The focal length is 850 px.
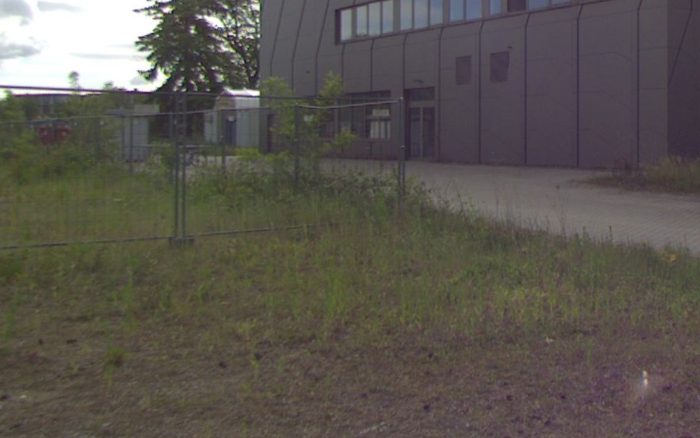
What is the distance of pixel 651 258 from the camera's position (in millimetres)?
8648

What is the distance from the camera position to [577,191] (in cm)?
1871

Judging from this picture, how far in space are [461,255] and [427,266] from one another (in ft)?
1.39

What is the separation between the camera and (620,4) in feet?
84.0

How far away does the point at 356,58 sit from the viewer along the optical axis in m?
40.1

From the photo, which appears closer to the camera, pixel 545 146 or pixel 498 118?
pixel 545 146

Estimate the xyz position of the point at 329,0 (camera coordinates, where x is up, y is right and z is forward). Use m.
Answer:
(10.32, -1.03, 42.15)

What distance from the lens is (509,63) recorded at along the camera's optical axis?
101 ft

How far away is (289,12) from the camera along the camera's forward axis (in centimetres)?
4612

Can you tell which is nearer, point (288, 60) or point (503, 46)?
point (503, 46)

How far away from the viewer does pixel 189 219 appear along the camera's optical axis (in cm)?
1338

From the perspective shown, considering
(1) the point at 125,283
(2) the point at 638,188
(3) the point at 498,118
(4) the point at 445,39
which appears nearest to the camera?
(1) the point at 125,283

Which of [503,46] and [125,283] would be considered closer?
[125,283]

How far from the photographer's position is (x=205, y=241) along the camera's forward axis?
1173 centimetres

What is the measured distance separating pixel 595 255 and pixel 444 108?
84.8 ft

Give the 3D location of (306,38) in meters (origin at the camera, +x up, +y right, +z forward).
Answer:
(8.94, -2.21, 44.56)

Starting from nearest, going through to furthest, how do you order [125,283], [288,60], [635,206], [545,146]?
[125,283], [635,206], [545,146], [288,60]

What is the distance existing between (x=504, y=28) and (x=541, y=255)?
908 inches

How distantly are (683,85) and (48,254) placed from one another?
1973 centimetres

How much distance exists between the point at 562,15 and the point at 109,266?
21831 mm

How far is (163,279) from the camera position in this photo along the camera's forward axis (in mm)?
9101

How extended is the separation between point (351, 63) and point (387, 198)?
90.3 feet

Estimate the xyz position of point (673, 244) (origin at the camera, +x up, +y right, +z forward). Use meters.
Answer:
(-0.36, 4.13, 10.49)
